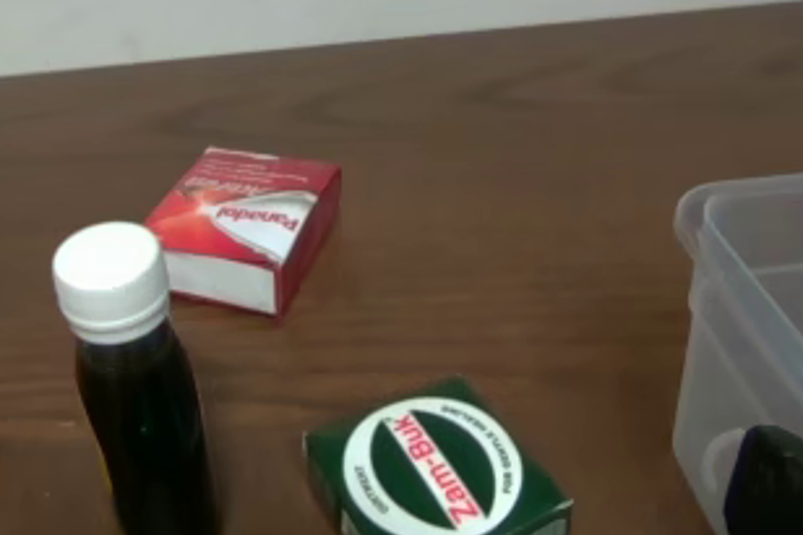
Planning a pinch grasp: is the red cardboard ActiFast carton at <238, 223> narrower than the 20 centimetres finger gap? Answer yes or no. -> Yes.
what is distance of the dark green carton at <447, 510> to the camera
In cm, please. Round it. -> Roughly 25 centimetres from the viewpoint.
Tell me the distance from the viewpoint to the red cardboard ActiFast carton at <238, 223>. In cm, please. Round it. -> The depth is 37 centimetres.
